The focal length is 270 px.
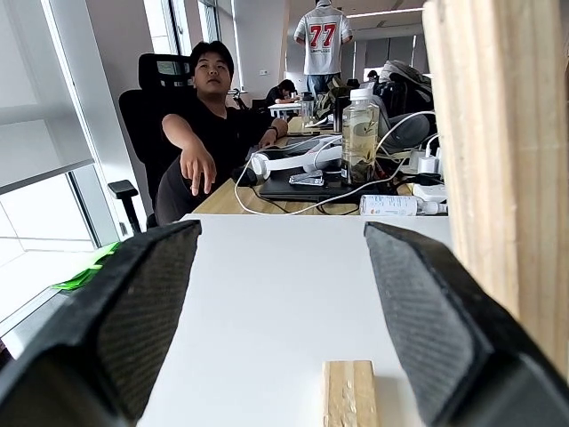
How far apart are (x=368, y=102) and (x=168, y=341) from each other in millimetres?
555

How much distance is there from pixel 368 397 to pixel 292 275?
7.35 inches

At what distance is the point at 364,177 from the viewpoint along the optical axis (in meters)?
0.576

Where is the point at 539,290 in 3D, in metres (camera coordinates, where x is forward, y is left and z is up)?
(0.082, -0.079, -0.021)

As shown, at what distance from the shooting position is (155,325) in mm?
69

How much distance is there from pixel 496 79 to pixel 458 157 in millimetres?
27

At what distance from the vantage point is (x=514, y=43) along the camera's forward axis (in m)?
0.067

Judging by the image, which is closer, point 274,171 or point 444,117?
point 444,117

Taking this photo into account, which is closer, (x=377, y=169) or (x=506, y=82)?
(x=506, y=82)

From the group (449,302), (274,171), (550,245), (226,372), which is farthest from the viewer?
(274,171)

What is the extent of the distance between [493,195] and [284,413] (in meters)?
0.202

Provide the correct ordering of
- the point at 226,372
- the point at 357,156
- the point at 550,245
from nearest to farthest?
1. the point at 550,245
2. the point at 226,372
3. the point at 357,156

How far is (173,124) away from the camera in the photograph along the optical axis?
0.943 meters

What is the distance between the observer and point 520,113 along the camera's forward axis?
71 mm

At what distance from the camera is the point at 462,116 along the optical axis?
0.279 feet

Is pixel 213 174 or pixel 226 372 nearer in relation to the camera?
pixel 226 372

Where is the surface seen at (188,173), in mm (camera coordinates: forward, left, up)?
(778, 271, 138)

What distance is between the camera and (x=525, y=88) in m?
0.069

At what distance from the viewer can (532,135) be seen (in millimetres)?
72

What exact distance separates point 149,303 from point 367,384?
174mm

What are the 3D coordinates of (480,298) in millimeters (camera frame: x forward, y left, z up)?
(55, -40, -16)

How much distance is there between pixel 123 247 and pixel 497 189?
0.106 m

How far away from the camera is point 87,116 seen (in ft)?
4.472
